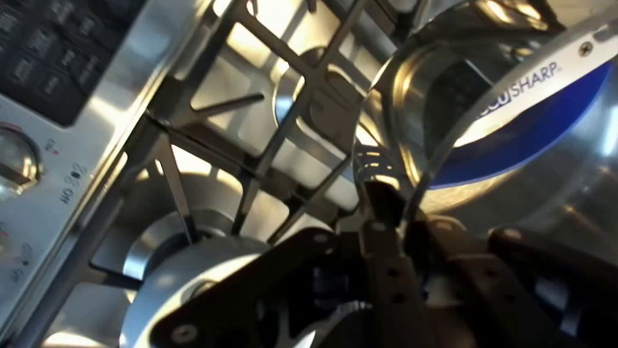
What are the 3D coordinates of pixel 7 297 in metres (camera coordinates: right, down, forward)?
(-0.230, 0.094, 0.313)

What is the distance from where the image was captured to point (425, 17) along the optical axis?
1.575 ft

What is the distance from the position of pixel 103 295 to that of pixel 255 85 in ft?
0.780

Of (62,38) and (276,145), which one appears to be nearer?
(62,38)

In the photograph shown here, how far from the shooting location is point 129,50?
1.009ft

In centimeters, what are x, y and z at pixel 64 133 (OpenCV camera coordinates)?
(-18.2, -3.0, 30.3)

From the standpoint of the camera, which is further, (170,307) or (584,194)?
(170,307)

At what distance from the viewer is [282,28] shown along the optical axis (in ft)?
1.246

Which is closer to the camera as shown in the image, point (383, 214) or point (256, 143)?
point (383, 214)

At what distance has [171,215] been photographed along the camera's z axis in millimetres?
438

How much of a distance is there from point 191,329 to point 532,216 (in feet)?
0.676

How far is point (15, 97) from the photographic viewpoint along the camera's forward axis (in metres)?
0.291

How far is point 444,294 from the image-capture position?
4.16 inches

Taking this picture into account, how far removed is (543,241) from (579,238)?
0.132m

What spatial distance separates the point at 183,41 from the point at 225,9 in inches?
1.64

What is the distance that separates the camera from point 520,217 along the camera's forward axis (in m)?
0.229

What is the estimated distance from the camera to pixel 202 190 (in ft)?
1.411
